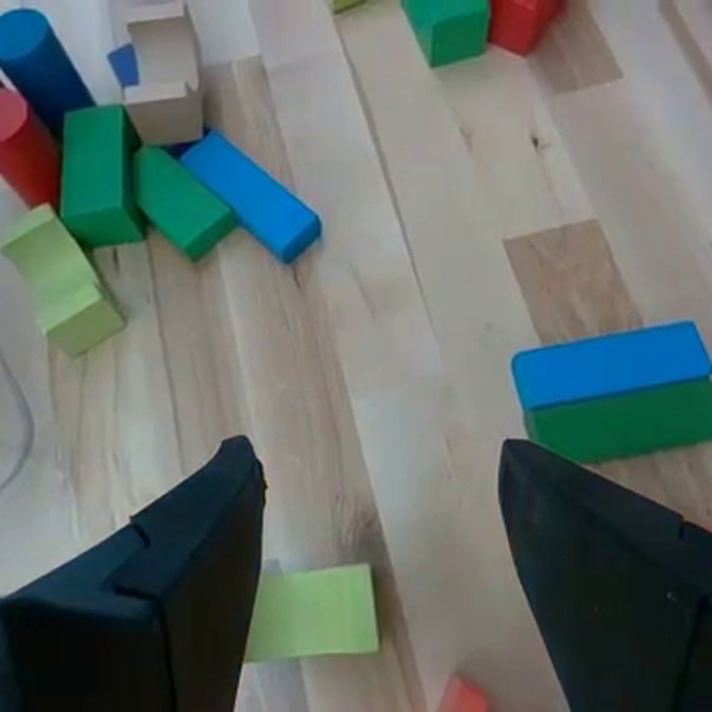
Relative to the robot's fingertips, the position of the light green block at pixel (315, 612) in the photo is lower.
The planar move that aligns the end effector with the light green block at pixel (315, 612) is 1.3 centimeters left and 11.3 centimeters down.
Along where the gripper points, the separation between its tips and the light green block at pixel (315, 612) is 9.6 centimeters.
